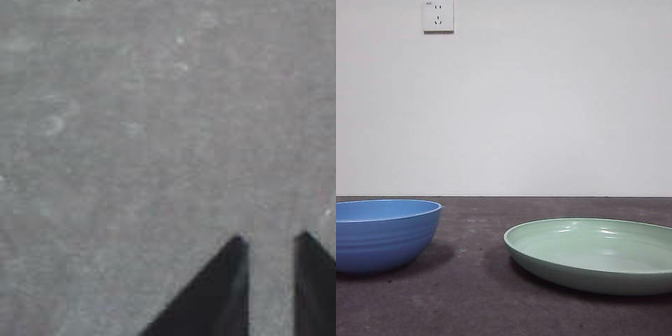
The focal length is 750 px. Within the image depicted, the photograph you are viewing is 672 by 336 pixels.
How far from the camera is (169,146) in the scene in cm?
33.9

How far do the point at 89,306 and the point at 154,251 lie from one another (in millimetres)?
32

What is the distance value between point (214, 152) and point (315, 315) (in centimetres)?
23.9

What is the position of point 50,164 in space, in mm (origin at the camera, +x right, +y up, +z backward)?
(-50, 2, -335)

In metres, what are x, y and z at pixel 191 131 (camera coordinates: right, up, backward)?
(0.011, 0.017, -0.346)

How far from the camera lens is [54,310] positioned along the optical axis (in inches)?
10.83

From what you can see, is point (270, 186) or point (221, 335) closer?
point (221, 335)

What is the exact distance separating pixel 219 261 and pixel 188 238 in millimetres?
182

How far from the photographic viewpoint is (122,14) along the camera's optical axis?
43.5cm

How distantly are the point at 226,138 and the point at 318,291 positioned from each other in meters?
0.241

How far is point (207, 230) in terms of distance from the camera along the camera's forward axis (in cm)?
29.8

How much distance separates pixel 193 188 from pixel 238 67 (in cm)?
9.4

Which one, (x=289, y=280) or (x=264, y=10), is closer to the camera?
(x=289, y=280)

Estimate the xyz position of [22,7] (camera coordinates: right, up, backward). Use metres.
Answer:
(-0.084, 0.094, -0.446)

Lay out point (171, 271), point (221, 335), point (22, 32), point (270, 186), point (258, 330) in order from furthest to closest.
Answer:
point (22, 32)
point (270, 186)
point (171, 271)
point (258, 330)
point (221, 335)

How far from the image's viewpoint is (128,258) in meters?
0.290

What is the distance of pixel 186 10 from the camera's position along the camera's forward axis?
43.5 centimetres

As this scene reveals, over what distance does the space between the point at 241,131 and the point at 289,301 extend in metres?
0.099

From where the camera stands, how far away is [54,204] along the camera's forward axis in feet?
1.034

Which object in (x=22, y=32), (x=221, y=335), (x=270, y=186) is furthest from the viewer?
(x=22, y=32)

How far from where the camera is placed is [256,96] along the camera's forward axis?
36.4 cm

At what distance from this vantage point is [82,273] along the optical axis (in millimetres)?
286

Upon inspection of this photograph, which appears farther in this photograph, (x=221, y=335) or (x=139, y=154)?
(x=139, y=154)
